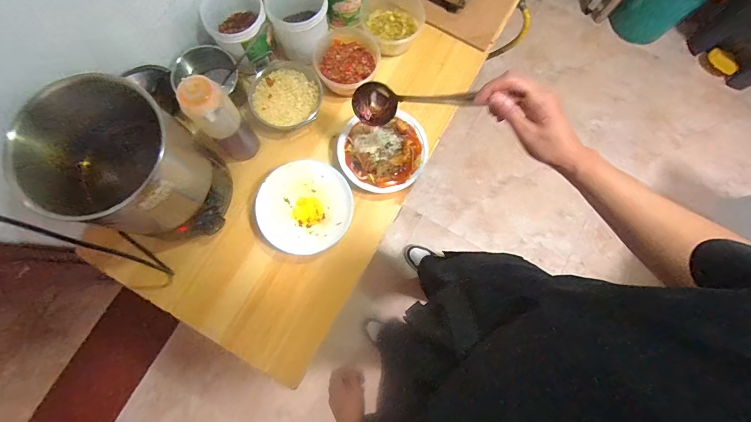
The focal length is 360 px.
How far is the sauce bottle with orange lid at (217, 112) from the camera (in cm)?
60.5
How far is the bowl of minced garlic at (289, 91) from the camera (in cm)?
70.4
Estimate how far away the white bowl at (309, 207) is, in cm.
66.7
